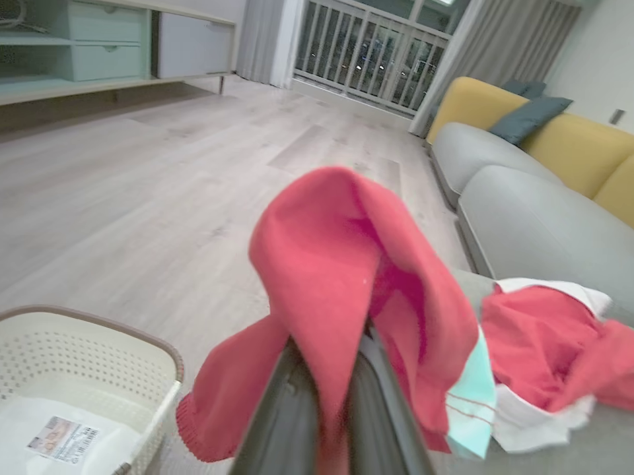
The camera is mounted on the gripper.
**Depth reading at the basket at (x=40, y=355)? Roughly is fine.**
About 53 cm

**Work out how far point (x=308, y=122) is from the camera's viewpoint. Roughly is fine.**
About 274 cm

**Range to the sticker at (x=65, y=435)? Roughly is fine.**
About 50 cm

